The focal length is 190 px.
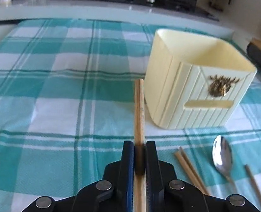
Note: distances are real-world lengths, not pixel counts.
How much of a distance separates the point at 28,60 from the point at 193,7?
0.817 m

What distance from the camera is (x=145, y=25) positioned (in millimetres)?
674

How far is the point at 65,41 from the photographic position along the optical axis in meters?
0.498

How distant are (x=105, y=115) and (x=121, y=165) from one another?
0.767 feet

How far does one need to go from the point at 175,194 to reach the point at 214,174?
233mm

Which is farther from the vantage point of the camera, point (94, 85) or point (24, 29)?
point (24, 29)

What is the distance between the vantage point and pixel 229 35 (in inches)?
29.16

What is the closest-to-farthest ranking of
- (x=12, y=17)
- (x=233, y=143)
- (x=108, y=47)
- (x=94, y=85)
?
(x=233, y=143)
(x=94, y=85)
(x=108, y=47)
(x=12, y=17)

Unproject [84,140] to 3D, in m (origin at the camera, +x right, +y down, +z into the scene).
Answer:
(-0.067, 0.050, 0.277)

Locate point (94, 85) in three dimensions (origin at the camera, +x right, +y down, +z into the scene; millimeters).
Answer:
(-71, -40, 376)

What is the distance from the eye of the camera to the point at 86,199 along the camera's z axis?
66mm

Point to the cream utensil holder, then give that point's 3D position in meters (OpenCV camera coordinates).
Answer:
(197, 90), at (0.096, -0.022, 0.267)

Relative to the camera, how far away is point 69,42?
49.9 centimetres

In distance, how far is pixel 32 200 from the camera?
0.640 ft

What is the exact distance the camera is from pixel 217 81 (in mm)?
260

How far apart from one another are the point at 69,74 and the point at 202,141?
29.0cm

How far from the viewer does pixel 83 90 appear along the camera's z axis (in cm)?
35.9

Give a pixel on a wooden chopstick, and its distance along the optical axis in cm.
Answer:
[139,106], 15.2 cm

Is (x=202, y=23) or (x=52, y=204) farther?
(x=202, y=23)
